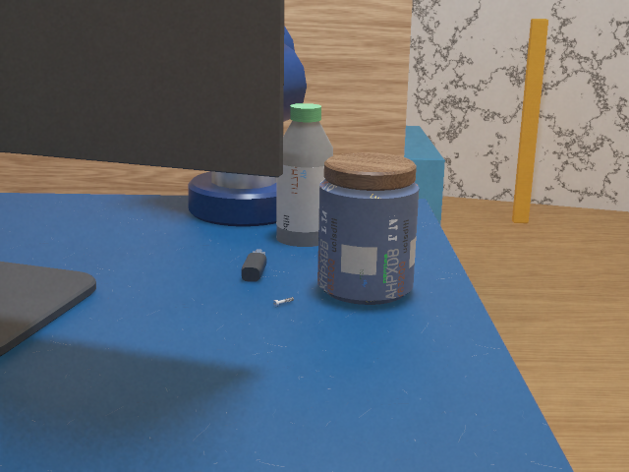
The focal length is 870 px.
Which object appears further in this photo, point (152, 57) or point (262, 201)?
point (262, 201)

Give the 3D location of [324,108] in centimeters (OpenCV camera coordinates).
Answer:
(1.5, -19.0, 129.7)

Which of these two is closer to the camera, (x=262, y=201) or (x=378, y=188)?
(x=378, y=188)

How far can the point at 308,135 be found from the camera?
0.827 m

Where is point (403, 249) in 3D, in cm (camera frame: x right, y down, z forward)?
(7.2, 1.1, 70.4)

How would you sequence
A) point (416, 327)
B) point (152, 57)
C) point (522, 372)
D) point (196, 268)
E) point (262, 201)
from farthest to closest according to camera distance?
point (522, 372) → point (262, 201) → point (196, 268) → point (416, 327) → point (152, 57)

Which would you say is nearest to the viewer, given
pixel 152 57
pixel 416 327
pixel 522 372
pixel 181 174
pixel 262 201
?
pixel 152 57

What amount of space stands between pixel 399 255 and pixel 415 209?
0.129ft

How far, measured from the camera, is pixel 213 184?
93.7cm

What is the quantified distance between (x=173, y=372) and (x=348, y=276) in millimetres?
177

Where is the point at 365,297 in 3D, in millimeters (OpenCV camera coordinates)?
(41, 50, 705)

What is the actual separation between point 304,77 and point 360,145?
0.389m

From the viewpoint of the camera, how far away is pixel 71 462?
48.5 cm

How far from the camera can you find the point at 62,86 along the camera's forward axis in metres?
0.600

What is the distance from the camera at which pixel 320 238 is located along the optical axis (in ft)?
2.364

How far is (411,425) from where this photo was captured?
0.531 meters

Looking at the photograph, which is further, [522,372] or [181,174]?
[522,372]

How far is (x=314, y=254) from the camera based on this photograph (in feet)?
2.729

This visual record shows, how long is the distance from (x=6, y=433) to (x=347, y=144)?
2.863 ft

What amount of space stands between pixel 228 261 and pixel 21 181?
0.639 meters

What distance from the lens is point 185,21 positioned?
561 mm

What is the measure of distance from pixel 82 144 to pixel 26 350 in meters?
0.152

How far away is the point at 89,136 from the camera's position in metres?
0.605
